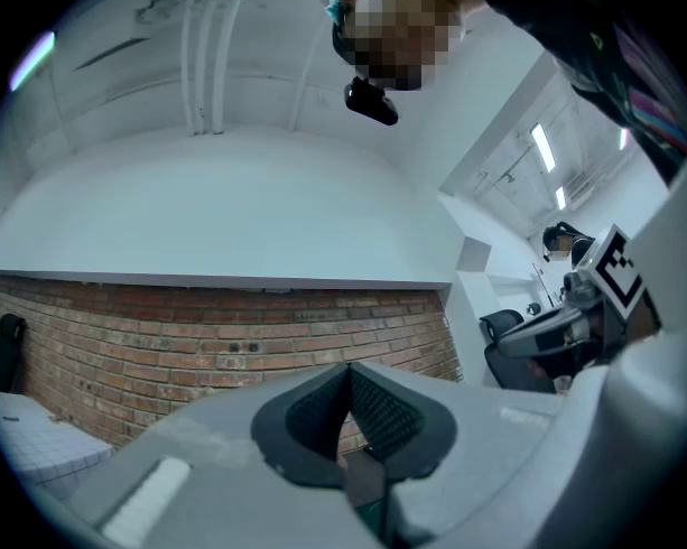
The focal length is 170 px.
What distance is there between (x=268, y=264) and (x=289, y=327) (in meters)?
0.26

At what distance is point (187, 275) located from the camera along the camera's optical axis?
0.46 m

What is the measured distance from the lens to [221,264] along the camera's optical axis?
0.52 meters

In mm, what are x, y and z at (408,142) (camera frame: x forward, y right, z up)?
(1338, 633, 1277)

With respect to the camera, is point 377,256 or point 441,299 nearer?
point 377,256

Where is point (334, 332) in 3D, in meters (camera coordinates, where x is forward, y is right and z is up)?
(0.680, -0.037, -0.241)

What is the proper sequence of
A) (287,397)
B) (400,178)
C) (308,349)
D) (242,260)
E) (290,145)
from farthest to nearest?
(400,178) → (290,145) → (308,349) → (242,260) → (287,397)

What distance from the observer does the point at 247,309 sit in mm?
600

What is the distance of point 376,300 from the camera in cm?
82.6

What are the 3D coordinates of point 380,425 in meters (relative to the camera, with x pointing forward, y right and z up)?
(0.070, 0.020, -0.079)

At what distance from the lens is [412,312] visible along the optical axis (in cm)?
87.3

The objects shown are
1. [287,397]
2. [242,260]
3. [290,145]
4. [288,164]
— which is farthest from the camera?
[290,145]

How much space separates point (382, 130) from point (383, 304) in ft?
5.78

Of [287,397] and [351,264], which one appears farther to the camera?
[351,264]

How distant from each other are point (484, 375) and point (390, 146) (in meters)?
2.17

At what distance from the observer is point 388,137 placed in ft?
4.86

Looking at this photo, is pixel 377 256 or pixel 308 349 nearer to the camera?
pixel 308 349

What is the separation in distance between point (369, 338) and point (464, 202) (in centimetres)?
141.3

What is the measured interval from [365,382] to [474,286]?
115.8 centimetres

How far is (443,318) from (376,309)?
0.48 metres

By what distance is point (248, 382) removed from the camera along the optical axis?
0.48 metres

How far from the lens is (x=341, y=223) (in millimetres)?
834

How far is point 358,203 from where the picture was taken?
97.9cm
